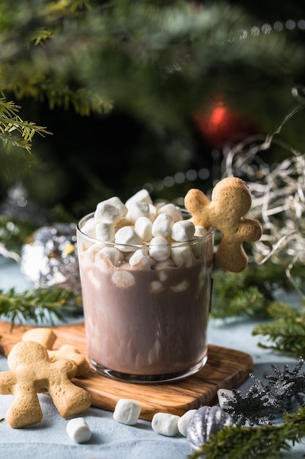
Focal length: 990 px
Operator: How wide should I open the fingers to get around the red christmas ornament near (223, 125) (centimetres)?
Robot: about 5.1 centimetres
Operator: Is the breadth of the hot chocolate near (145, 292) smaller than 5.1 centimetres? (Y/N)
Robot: N
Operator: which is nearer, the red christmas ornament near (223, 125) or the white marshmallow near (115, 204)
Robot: the white marshmallow
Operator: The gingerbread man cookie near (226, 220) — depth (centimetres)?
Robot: about 60.5 centimetres
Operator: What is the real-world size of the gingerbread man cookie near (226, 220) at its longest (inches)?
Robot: about 2.1 inches
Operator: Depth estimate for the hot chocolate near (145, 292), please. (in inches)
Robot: about 23.2 inches
